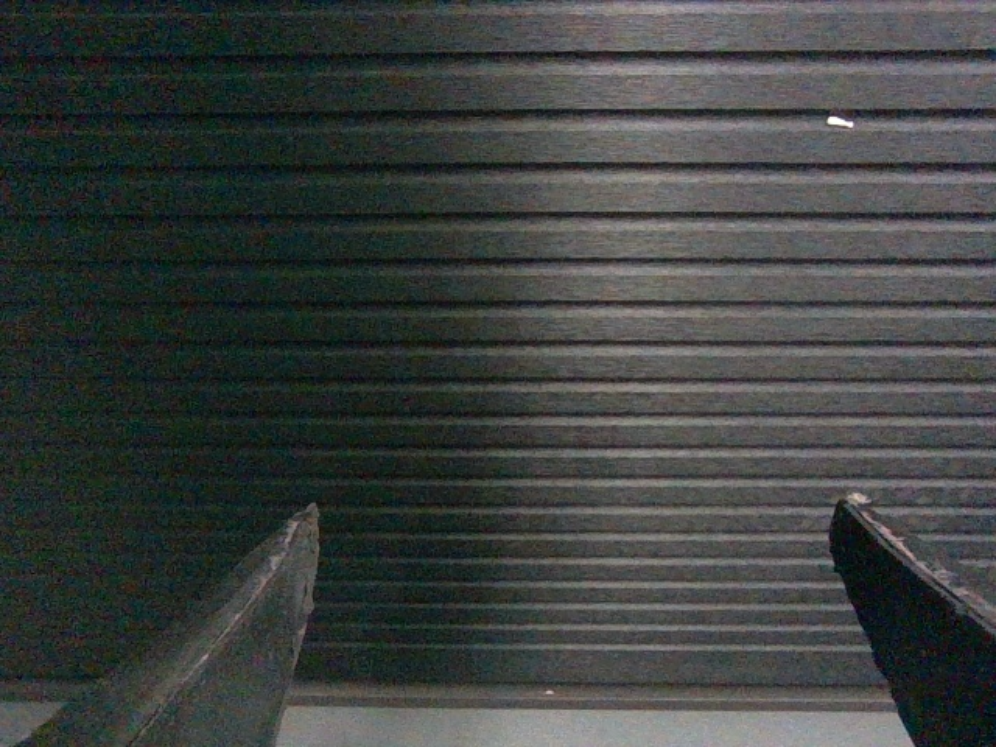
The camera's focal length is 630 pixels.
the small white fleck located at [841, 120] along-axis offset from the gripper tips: 21.9 centimeters.
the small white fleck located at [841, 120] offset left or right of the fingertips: 13.1 centimeters to the right.
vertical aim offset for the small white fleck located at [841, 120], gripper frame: 3.3 centimeters up.
